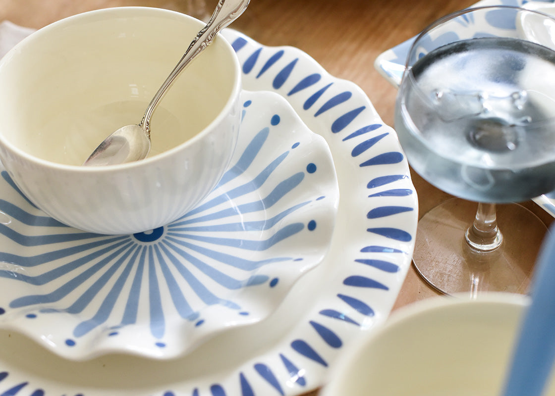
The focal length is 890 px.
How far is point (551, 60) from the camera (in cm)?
46.1
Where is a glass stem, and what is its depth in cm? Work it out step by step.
Location: (484, 229)
Edges: (482, 251), (486, 203)
Size in the image = √((486 - 482)² + (251 - 203)²) = 48 px
Real size ≈ 2.7 cm
Distance = focal length × real size / size in the image = 890 × 2.7 / 48 = 50.1 cm
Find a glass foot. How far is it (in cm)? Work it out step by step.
Location: (471, 263)
Edges: (415, 250), (538, 249)
Size in the image = √((538 - 415)² + (250 - 249)²) = 123 px
Real size ≈ 7.0 cm
Distance = focal length × real size / size in the image = 890 × 7.0 / 123 = 50.7 cm
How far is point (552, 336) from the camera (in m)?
0.286
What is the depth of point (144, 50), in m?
0.531
